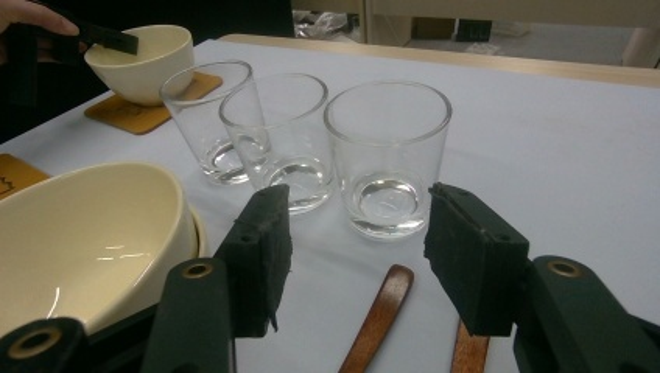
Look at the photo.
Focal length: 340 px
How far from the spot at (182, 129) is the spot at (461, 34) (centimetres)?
About 230.1 cm

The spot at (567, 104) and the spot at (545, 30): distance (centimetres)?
About 227.7 cm

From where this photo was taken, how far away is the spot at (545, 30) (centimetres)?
About 209.1 cm

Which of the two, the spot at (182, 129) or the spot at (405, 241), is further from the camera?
The spot at (182, 129)

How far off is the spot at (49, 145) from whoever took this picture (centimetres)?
About 39.1 cm

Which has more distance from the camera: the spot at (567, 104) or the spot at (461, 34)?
The spot at (461, 34)

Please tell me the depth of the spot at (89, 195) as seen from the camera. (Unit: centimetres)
About 18.6 cm

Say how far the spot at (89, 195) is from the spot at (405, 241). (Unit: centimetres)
About 19.2 cm

